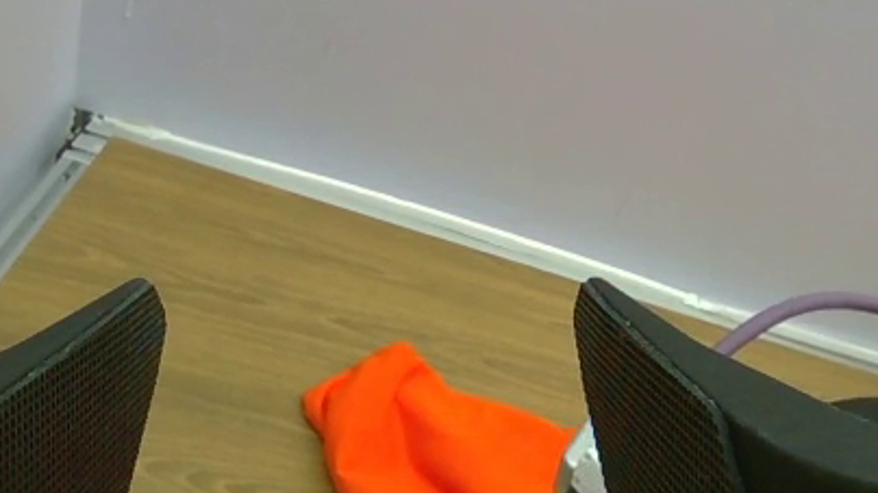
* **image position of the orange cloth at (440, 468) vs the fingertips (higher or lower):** lower
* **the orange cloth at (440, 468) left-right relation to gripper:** right
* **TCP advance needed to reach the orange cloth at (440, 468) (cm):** 11.9
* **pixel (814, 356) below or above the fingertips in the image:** below
